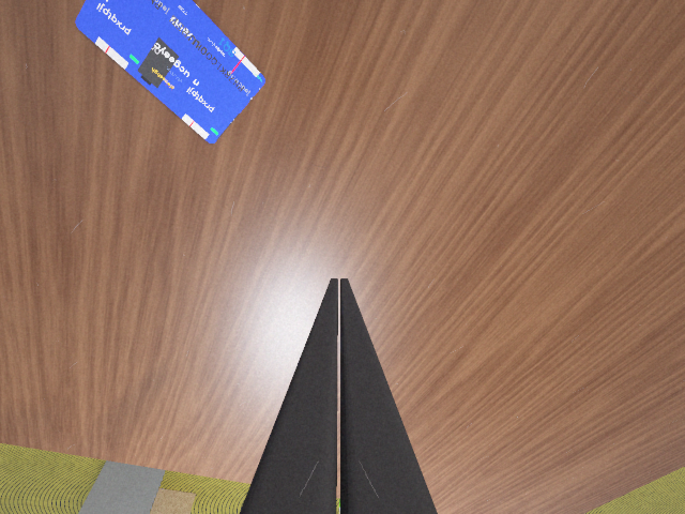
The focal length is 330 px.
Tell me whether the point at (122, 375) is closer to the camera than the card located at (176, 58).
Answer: no
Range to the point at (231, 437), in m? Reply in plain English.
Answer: The point at (231, 437) lies at roughly 0.404m from the camera.
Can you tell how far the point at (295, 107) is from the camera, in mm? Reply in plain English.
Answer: Measured from the camera, the point at (295, 107) is 198mm away.
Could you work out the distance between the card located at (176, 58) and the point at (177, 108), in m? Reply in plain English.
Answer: The direct distance between the card located at (176, 58) and the point at (177, 108) works out to 0.027m.
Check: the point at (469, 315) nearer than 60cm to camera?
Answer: yes
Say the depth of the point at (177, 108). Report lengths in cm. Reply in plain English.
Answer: Seen from the camera, the point at (177, 108) lies at a depth of 19.5cm.
